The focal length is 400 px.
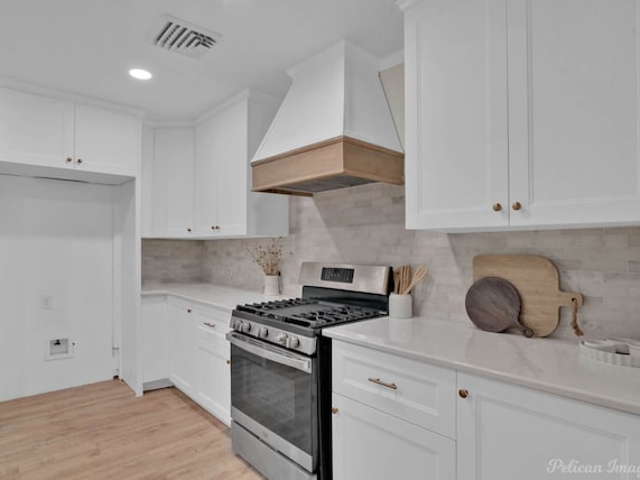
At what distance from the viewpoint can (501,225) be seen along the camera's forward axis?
156cm

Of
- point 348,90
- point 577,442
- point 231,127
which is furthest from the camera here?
point 231,127

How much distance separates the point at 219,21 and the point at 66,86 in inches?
59.3

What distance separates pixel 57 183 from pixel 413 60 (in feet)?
10.4

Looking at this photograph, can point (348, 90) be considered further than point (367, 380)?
Yes

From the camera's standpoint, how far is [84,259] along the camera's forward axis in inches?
141

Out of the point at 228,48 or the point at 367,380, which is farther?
the point at 228,48

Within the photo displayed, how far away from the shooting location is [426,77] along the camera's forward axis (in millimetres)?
1804

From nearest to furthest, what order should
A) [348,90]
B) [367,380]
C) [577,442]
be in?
1. [577,442]
2. [367,380]
3. [348,90]

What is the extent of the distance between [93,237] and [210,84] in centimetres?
187

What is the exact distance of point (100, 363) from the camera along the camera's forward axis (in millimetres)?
3645

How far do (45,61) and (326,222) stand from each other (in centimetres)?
201

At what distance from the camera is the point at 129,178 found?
3.42 meters

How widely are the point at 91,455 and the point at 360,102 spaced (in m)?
2.61

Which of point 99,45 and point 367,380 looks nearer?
point 367,380

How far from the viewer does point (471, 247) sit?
2.04 metres

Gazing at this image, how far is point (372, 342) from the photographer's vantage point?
1.69 metres

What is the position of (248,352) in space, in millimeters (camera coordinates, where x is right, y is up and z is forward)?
(-414, -648, 2309)

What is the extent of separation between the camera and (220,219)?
3.23 meters

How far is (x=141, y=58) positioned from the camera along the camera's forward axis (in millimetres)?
2400

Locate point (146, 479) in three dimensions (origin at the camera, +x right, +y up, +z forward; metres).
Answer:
(-0.94, -1.30, 2.17)

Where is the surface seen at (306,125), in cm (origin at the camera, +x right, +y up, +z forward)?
(-8, 65, 227)

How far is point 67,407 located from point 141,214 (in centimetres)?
162
